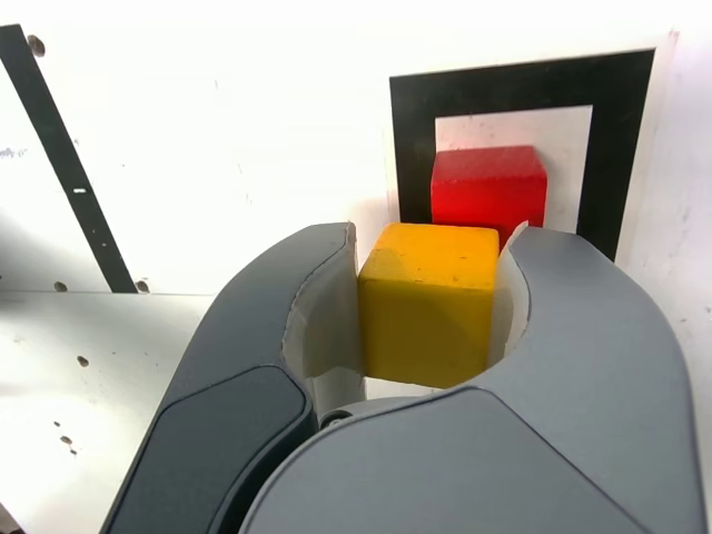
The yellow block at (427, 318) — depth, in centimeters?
12.4

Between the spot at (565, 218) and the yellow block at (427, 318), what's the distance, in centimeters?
10.8

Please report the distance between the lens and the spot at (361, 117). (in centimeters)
19.0

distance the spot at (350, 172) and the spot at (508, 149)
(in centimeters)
7.0

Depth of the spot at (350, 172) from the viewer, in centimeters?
20.4

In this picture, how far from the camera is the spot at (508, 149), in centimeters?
17.9

